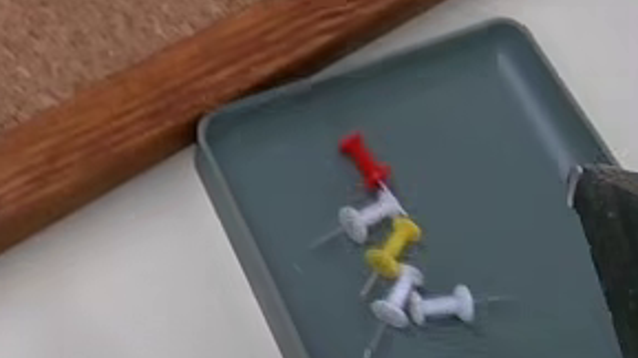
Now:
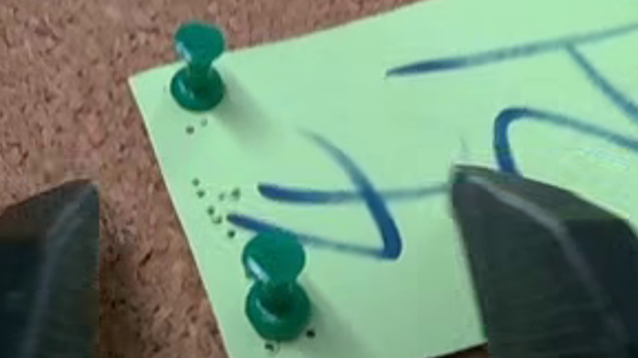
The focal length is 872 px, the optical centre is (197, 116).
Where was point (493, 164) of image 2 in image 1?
out of view
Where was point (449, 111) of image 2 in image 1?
out of view
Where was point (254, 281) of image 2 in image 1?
out of view
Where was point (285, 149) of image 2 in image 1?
out of view
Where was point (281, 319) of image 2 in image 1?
out of view
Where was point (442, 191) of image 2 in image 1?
out of view
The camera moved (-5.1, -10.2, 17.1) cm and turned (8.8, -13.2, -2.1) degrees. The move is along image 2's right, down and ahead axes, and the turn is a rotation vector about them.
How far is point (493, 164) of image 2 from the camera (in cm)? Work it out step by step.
In image 1: out of view, so can't triangulate
Depth ≈ 11.2 cm
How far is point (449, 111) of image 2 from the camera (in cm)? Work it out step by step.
In image 1: out of view, so can't triangulate
Depth ≈ 11.8 cm
